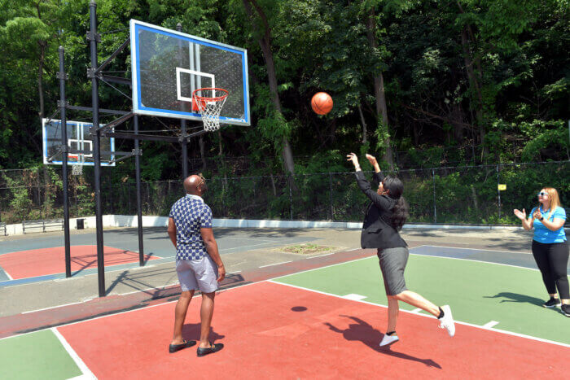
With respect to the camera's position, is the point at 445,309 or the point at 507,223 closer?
the point at 445,309

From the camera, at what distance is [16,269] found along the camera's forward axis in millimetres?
11094

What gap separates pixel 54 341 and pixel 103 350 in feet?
2.93

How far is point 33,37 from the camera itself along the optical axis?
26688 millimetres

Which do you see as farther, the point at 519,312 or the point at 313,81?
the point at 313,81

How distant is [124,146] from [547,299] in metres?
32.0

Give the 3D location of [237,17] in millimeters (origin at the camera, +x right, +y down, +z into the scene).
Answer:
(-2797, -10136, 23422)

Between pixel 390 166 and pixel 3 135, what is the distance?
91.6 ft

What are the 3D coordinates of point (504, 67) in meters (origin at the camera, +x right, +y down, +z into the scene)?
(10.91, -6.07, 19.83)

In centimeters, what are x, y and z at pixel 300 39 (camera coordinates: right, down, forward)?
(78, -784, 2075)

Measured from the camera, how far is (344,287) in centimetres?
729

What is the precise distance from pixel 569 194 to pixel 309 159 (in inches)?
511

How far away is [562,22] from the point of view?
740 inches

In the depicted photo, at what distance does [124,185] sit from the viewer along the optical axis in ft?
92.5

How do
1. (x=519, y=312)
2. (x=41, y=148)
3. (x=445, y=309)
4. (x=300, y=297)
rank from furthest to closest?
(x=41, y=148) → (x=300, y=297) → (x=519, y=312) → (x=445, y=309)

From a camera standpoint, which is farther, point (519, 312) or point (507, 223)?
point (507, 223)

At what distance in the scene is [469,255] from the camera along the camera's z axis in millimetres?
10156

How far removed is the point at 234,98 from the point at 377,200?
6.30 metres

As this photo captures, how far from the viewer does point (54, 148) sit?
58.4ft

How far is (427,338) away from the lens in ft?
15.5

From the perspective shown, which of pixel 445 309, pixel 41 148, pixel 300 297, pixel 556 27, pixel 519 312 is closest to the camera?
pixel 445 309

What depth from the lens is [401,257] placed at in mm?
4301

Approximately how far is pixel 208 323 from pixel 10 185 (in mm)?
26069
